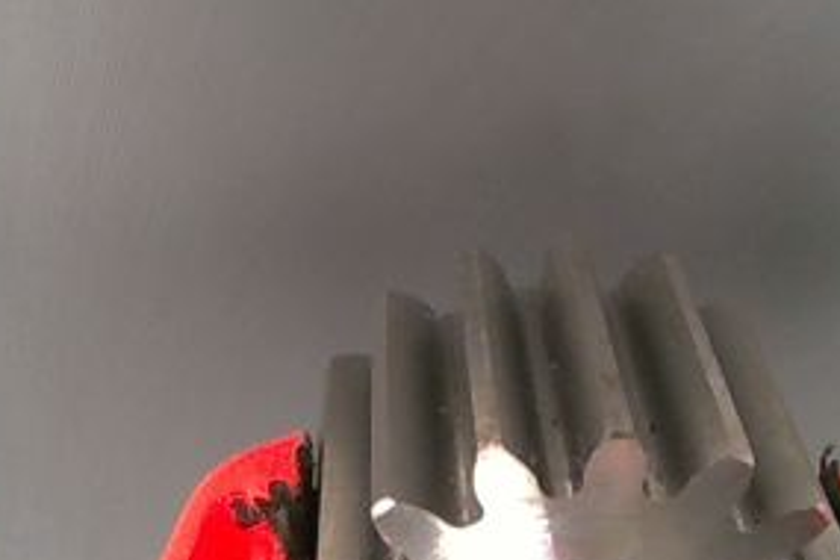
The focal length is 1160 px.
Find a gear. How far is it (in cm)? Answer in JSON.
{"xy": [532, 417], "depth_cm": 8.3}
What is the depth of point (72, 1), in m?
0.148
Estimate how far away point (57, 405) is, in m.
0.174
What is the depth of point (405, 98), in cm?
15.6
